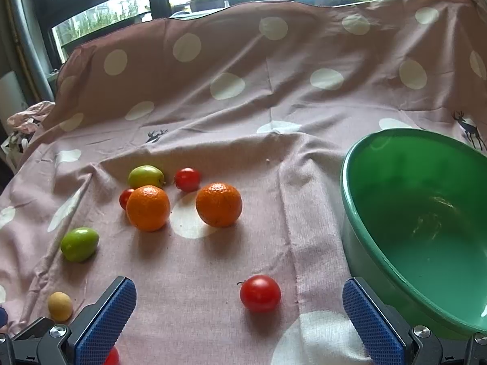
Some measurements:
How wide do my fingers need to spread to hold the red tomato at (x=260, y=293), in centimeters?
I'd put it at 2.8 centimeters.
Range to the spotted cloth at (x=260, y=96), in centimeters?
40.2 centimeters.
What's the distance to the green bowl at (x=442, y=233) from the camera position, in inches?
The green bowl at (x=442, y=233) sits about 7.4 inches away.
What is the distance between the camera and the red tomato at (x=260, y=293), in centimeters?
That's 16.1 centimeters.
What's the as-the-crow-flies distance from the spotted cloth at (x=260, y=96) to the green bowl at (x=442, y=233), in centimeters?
The distance is about 34.8 centimeters.
